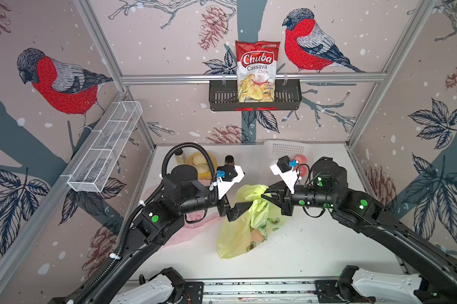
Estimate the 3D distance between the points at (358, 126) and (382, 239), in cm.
88.5
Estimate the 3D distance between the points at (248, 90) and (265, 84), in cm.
7.3
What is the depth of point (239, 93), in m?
0.907
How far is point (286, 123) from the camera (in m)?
1.200
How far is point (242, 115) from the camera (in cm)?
115.1
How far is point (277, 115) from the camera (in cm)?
116.2
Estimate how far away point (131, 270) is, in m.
0.415
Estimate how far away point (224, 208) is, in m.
0.505
